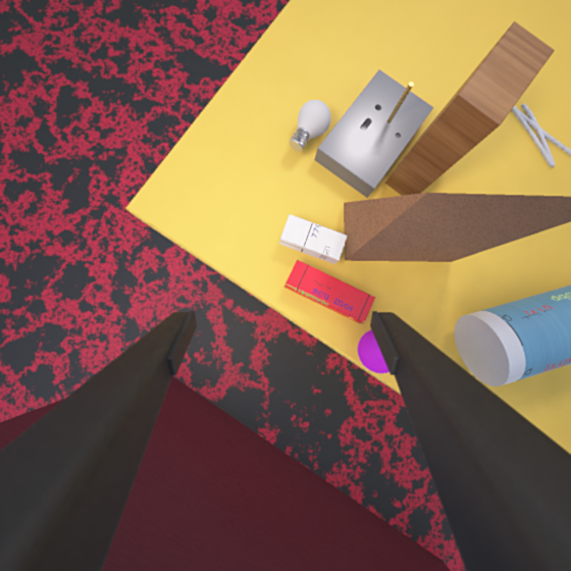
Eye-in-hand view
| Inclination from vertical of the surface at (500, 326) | 52 degrees |
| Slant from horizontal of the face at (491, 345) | 90 degrees |
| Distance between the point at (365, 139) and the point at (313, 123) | 6 centimeters |
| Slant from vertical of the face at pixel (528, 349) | 86 degrees |
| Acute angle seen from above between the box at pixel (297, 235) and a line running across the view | 20 degrees |
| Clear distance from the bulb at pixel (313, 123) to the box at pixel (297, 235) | 7 centimeters |
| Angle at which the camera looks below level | 82 degrees |
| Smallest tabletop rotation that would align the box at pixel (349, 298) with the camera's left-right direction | 26 degrees |
